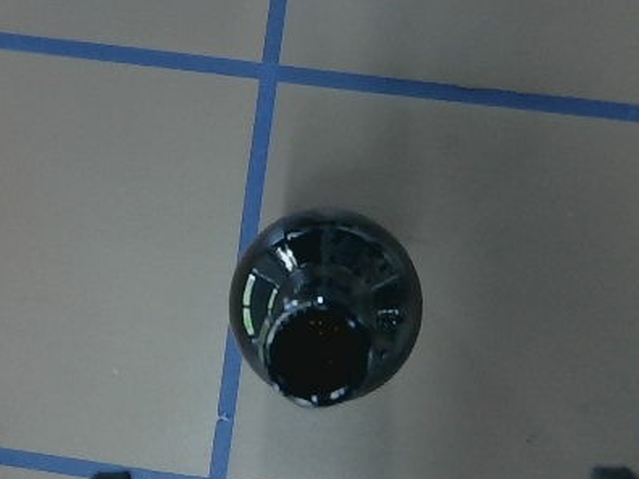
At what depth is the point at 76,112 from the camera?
1.402 ft

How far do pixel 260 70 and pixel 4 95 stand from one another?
0.15m

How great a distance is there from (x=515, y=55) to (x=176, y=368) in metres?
0.26

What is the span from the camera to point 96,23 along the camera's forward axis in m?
0.43

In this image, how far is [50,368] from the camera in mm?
429

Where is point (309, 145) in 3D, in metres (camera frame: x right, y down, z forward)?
(-0.006, -0.054, 0.426)

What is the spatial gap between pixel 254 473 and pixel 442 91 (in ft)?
0.80

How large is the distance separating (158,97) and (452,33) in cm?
17.2

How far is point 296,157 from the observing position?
426 mm

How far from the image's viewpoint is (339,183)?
42.5 centimetres

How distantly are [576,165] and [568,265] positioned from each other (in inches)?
2.23

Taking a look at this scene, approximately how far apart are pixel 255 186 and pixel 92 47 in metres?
0.12

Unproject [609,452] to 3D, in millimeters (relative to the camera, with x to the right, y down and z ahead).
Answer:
(162, 119, 425)

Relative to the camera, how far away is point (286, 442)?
0.43 metres

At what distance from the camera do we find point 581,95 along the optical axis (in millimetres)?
423

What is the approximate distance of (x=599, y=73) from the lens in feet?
1.39

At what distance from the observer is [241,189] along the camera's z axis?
0.43 m

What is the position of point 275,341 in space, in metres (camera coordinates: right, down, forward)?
(-0.011, 0.024, 0.180)
